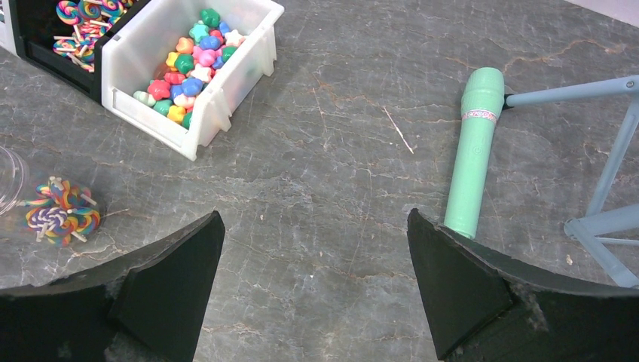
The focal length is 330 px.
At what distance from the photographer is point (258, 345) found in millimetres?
305

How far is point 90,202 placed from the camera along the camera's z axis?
32.2 cm

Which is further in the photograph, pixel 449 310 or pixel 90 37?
pixel 90 37

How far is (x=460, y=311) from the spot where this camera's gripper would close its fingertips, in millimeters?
73

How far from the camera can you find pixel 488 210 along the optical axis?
36.1cm

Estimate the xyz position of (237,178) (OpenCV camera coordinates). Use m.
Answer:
(-0.088, -0.004, 0.358)

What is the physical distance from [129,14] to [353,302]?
366 mm

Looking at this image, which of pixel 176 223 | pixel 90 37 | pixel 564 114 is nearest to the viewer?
pixel 176 223

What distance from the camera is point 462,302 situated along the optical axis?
0.308 feet

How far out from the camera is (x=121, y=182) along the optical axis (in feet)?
1.147

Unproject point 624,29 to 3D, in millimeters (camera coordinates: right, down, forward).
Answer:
(434, -215, 459)

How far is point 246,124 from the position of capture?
380mm

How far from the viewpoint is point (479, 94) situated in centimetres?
36.4

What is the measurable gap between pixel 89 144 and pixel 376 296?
35.3cm

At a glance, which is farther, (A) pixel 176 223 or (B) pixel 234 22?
(B) pixel 234 22

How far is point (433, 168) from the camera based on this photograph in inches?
14.71

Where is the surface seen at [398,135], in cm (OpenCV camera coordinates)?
(9.6, -5.5, 38.5)

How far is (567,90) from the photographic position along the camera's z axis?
30.4cm

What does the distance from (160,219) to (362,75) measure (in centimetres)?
28.9

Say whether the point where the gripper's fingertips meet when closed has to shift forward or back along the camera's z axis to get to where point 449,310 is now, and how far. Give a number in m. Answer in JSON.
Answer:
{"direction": "back", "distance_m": 0.047}

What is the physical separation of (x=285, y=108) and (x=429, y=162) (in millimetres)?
181

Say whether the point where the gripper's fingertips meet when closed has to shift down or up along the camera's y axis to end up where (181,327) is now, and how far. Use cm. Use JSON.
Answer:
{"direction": "down", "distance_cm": 3.0}

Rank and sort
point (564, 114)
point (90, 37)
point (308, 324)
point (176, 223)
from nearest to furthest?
point (308, 324), point (176, 223), point (90, 37), point (564, 114)

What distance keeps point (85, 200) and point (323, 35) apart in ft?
1.098

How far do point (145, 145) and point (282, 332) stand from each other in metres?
0.251

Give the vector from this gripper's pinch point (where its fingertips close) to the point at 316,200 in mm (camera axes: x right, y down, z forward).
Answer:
(0, 3, 205)

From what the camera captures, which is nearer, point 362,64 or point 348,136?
point 348,136
